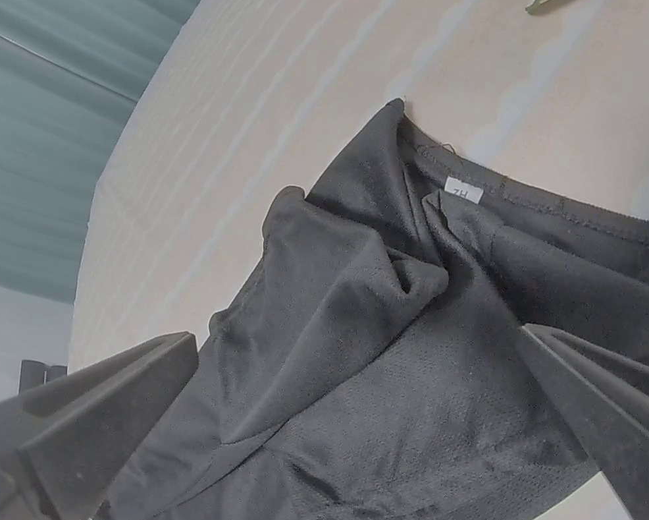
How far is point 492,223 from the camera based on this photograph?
0.126 metres

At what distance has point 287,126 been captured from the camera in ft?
0.907

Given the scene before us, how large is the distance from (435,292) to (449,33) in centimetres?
15.9

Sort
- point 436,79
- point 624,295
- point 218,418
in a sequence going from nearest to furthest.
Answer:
point 624,295, point 436,79, point 218,418

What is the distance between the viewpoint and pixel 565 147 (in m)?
0.120

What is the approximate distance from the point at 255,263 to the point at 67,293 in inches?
105.33

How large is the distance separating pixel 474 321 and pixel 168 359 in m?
0.104

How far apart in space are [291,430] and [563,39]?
24.4 centimetres

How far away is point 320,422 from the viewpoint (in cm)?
17.2

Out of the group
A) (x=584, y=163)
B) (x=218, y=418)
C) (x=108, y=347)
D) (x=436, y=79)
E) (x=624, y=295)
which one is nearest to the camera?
(x=624, y=295)

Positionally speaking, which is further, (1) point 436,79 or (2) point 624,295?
(1) point 436,79

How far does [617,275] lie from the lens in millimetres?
89

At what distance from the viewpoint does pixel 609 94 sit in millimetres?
105

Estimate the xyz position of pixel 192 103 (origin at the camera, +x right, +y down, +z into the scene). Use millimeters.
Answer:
(-231, -254, 523)

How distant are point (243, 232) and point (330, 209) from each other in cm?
12.3

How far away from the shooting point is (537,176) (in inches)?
5.08

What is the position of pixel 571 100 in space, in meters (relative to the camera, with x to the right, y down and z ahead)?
(0.111, -0.065, 0.118)

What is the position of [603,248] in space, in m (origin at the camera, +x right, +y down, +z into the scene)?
(0.104, 0.001, 0.107)

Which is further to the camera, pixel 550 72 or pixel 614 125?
pixel 550 72

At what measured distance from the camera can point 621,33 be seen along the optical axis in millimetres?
99

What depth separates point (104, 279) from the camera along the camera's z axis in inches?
27.85

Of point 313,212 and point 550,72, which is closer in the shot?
point 550,72

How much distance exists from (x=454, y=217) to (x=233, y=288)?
194 mm
